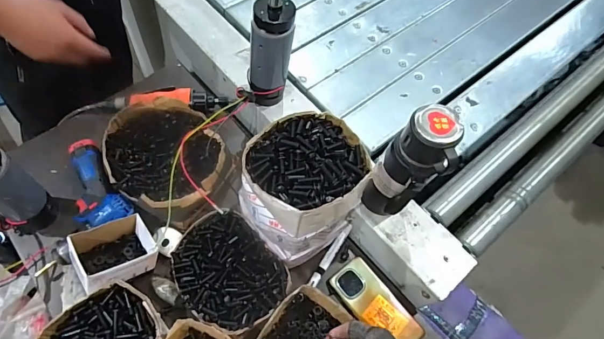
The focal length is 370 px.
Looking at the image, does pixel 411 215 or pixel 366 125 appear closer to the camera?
pixel 411 215

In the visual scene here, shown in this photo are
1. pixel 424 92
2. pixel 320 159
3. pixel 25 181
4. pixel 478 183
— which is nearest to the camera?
pixel 320 159

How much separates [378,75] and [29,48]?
66.3cm

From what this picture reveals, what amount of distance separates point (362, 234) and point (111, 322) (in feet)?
1.485

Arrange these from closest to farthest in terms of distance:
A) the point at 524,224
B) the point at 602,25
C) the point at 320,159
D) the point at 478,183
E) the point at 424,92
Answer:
the point at 320,159 → the point at 478,183 → the point at 424,92 → the point at 602,25 → the point at 524,224

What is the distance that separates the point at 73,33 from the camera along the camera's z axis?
0.548 m

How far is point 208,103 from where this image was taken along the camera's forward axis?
30.61 inches

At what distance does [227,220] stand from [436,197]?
0.399 m

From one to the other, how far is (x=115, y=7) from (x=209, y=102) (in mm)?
419

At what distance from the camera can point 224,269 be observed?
575mm

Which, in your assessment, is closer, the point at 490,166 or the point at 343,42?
the point at 490,166

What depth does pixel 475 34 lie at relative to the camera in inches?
36.56

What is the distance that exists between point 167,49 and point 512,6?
0.907 m

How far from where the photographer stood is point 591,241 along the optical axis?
1.509m

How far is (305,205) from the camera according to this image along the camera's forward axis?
458 mm

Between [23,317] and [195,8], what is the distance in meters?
0.777

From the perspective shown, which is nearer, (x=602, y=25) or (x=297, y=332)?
(x=297, y=332)

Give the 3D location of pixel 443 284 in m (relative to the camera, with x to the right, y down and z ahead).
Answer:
(0.227, 0.188, 0.631)

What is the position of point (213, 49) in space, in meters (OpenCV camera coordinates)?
(-0.201, -0.268, 0.804)

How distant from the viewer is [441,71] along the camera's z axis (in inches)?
33.42

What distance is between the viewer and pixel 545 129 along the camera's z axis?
2.651ft

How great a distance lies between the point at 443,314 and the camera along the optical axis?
1.025m

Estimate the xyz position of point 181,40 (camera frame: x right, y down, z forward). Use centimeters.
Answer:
(-29.6, -31.4, 86.7)
